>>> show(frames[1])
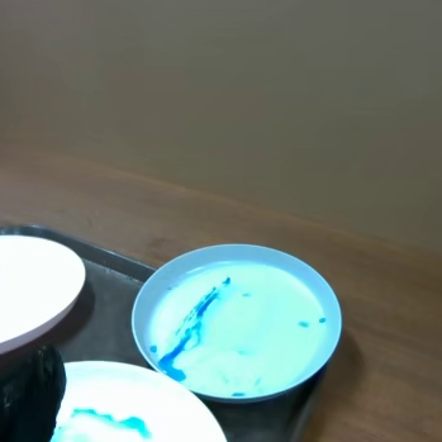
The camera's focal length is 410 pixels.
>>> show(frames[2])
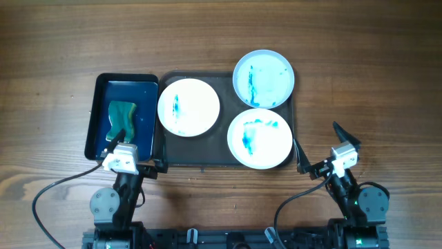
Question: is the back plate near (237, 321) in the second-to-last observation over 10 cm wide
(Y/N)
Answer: Y.

